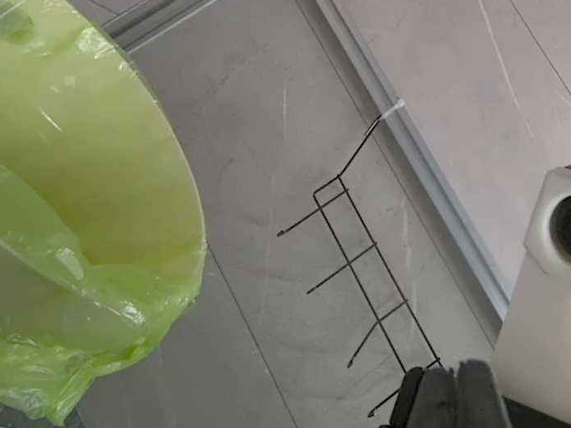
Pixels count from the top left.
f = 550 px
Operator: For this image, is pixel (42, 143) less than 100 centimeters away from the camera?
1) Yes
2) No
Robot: 1
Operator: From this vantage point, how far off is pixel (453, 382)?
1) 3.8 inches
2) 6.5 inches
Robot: 1
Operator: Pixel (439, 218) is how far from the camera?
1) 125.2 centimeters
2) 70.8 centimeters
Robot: 2
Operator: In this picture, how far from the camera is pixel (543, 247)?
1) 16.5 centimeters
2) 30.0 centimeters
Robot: 1
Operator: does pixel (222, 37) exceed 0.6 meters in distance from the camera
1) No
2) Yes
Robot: 2
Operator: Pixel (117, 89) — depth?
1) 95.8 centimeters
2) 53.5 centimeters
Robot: 2
